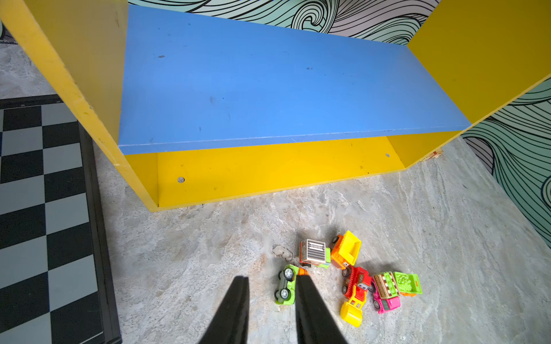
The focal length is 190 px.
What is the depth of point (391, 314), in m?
0.289
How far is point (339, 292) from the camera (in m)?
0.286
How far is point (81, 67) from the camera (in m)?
0.115
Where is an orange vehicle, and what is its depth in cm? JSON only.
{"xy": [345, 252], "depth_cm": 28.1}
